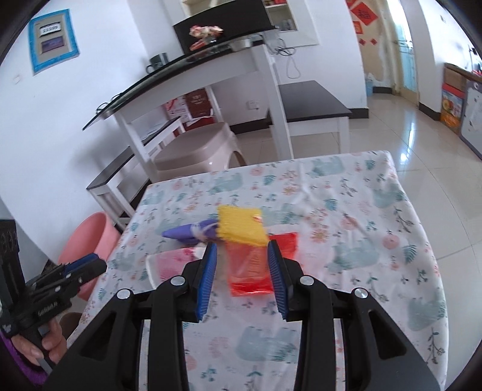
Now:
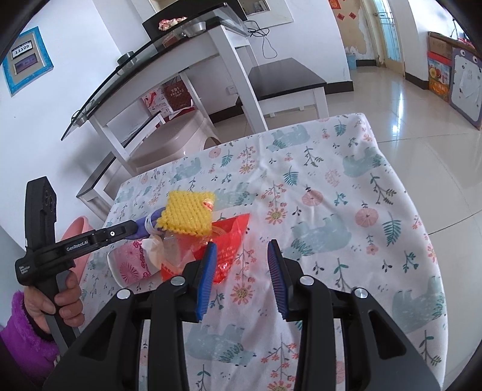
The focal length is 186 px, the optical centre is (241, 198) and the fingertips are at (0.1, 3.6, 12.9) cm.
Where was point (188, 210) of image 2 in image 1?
[244, 223]
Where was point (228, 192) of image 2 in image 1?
[273, 210]
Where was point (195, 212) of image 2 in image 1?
[250, 226]
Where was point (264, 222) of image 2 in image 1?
[309, 240]
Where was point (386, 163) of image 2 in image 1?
[406, 199]
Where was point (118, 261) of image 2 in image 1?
[160, 266]
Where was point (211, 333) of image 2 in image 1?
[263, 336]
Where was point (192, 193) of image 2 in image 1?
[239, 208]
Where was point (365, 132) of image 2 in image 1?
[391, 170]
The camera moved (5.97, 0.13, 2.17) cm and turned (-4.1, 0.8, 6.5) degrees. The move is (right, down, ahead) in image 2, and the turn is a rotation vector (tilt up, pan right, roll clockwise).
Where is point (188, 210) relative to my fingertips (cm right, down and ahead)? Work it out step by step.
Match in image 1: (244, 223)
Lens distortion: small
With the camera's turn undone = (244, 223) rotated by (4.1, -0.8, -6.5) degrees = (243, 209)
Shift in x = 243 - 188 = 55 px
Pixels from centre = 243 - 241 = 2 px
Depth = (focal length * move right - pixels from centre * move ahead) / shift = (186 * 5.97 - 2 * 2.17) / 55 = (1110.42 - 4.34) / 55 = 1106.08 / 55 = 20.1 cm
Right of the camera = (x - centre x) * depth / focal length = (188 - 241) * 20.1 / 186 = -5.7 cm
Down from the camera = (y - centre y) * depth / focal length = (210 - 198) * 20.1 / 186 = 1.3 cm
Offset = (right, down, depth) - fingertips = (-5.7, 1.3, 20.1) - (0.1, 3.6, 12.9) = (-5.8, -2.3, 7.2) cm
Between the fingers? no
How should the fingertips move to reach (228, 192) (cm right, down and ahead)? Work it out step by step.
Match in image 1: (273, 210)
Lens distortion: small
With the camera's turn undone = (273, 210) rotated by (4.1, -0.8, -6.5) degrees = (271, 193)
Shift in x = 271 - 228 = 43 px
Pixels from centre = 271 - 241 = 30 px
Depth = (focal length * move right - pixels from centre * move ahead) / shift = (186 * 5.97 - 30 * 2.17) / 43 = (1110.42 - 65.1) / 43 = 1045.32 / 43 = 24.3 cm
Right of the camera ~ -1.8 cm
Down from the camera ~ -0.9 cm
Offset = (right, down, depth) - fingertips = (-1.8, -0.9, 24.3) - (0.1, 3.6, 12.9) = (-1.9, -4.5, 11.4) cm
Between the fingers? no
